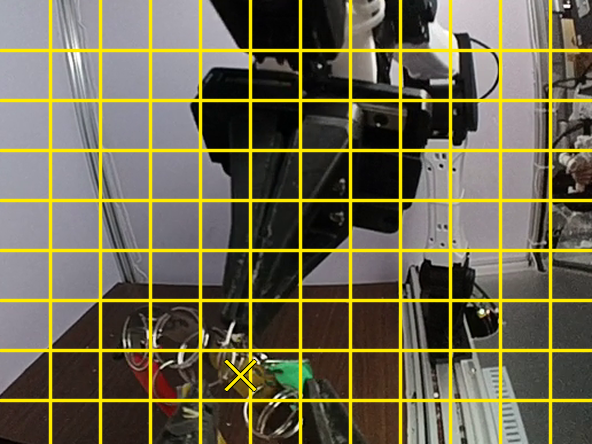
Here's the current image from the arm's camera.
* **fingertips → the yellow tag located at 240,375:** 3.7cm.
